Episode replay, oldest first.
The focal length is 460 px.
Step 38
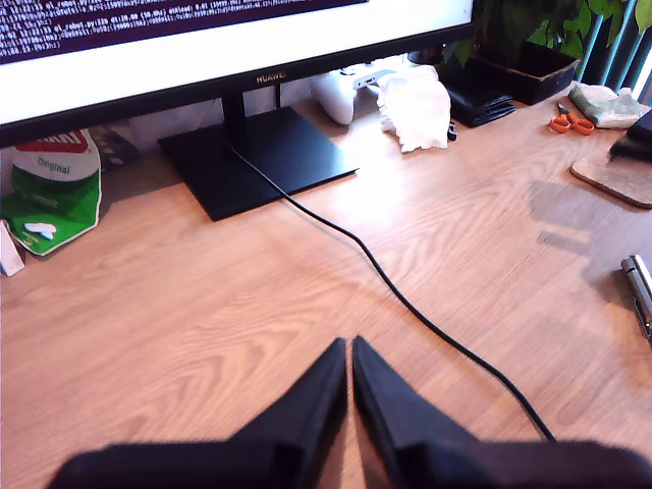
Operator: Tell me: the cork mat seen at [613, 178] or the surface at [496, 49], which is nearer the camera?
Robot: the cork mat seen at [613, 178]
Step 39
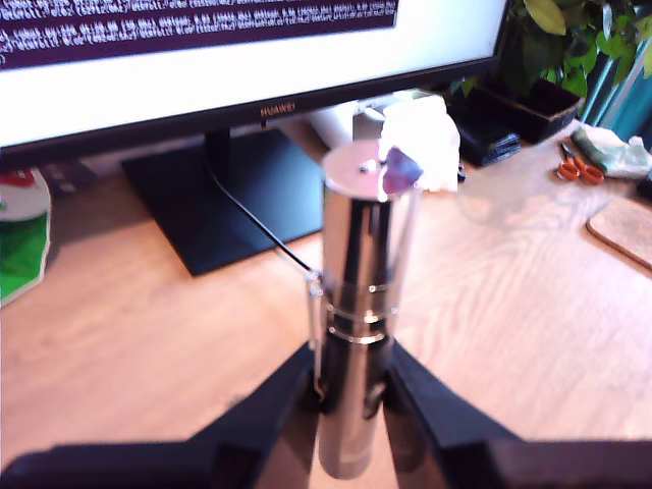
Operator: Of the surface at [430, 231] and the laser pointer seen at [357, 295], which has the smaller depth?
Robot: the laser pointer seen at [357, 295]
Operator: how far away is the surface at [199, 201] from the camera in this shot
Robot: 44.0 centimeters
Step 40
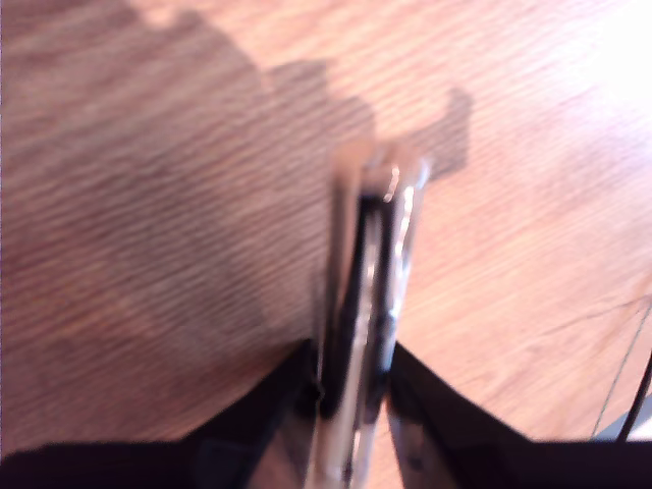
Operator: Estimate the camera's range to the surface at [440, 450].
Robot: 7.9 centimeters
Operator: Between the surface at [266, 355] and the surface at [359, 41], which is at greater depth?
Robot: the surface at [266, 355]
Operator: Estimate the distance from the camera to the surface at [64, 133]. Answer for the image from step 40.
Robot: 8.5 centimeters
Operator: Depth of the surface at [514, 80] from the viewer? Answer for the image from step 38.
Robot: 67.0 centimeters
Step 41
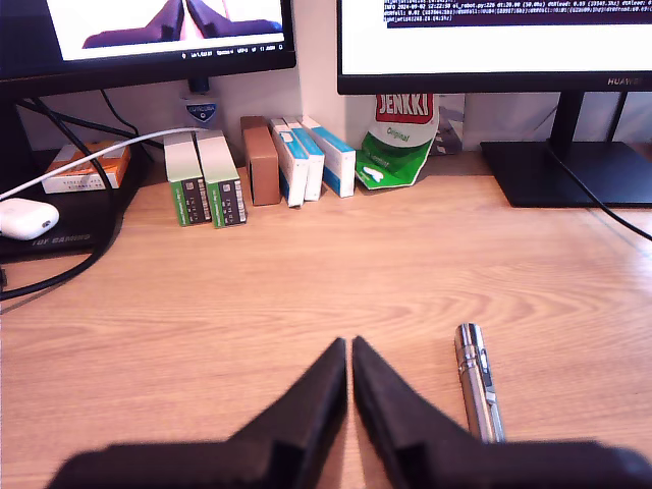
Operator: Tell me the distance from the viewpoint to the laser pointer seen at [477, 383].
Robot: 26.2 centimeters
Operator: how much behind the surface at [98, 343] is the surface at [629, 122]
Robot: 30.8 centimeters
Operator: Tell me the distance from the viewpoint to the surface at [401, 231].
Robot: 43.9 centimeters
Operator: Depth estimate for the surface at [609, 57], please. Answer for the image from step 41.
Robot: 43.4 centimeters
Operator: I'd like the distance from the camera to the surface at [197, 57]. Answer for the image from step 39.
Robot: 30.8 centimeters
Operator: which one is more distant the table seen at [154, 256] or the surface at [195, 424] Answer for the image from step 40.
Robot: the surface at [195, 424]
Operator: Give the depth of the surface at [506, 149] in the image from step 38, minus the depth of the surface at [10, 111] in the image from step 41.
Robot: 10.9 centimeters
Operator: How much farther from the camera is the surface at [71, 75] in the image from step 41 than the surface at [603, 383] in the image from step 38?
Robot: 7.3 centimeters
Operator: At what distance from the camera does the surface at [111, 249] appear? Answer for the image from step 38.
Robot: 43.2 centimeters
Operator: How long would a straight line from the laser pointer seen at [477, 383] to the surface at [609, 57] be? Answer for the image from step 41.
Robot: 35.7 centimeters
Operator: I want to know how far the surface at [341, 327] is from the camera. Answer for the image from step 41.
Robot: 32.5 centimeters
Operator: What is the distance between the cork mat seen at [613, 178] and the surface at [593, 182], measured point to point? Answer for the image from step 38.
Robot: 2.5 centimeters
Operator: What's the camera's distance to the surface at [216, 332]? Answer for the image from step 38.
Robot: 36.3 centimeters
